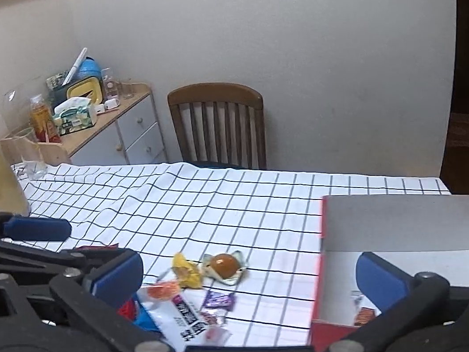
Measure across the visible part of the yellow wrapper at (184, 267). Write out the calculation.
Physical size ≈ 5.7 cm
Edges: (177, 252), (195, 288)
Size in pixels = sqrt((195 - 177)^2 + (288 - 252)^2) = 40 px
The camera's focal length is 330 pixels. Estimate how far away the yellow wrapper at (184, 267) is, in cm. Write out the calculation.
Depth = focal length * physical size / size in pixels = 330 * 5.7 / 40 = 47.0 cm
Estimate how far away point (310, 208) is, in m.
0.587
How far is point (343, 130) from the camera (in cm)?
128.9
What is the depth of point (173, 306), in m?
0.363
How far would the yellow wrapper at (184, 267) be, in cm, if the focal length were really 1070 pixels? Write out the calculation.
Depth = focal length * physical size / size in pixels = 1070 * 5.7 / 40 = 152.5 cm
